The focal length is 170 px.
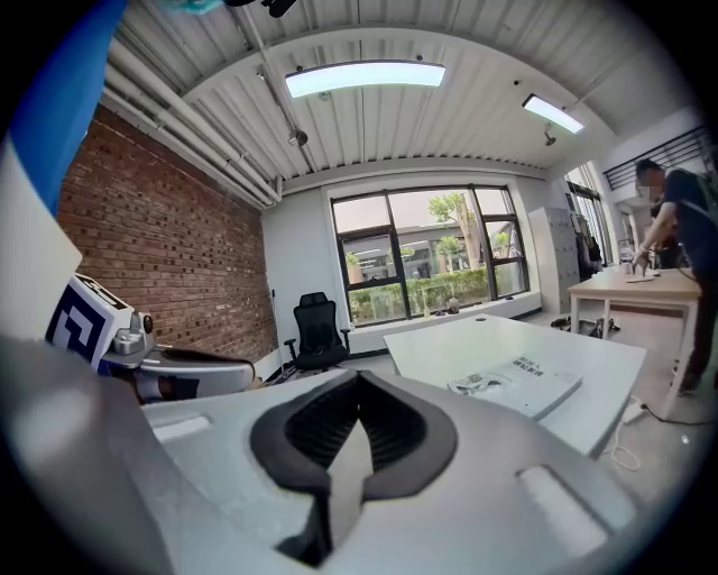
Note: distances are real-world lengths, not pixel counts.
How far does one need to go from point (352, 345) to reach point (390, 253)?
1.56 m

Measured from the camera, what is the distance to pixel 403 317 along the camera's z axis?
2.75 meters

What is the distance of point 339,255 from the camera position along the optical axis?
2664mm

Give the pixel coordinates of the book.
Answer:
(515, 383)

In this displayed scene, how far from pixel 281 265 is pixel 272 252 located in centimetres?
27.1

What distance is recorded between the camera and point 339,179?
90.34 inches

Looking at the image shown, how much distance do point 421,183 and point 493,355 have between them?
2.99 m

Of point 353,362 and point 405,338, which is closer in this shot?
point 405,338

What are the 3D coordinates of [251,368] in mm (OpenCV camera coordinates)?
(-107, 80, 140)

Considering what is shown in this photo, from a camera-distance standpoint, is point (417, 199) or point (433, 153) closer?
point (433, 153)

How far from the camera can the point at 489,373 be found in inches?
13.15

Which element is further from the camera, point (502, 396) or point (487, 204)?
point (487, 204)

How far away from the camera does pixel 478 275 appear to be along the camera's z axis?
274.4 cm

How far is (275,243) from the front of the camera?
2.44m

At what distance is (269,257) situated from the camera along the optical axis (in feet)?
8.00

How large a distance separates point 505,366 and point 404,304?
7.744 ft

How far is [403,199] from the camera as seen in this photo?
273.6 cm

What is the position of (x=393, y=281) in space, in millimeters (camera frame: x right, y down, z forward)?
(507, -89, 2689)
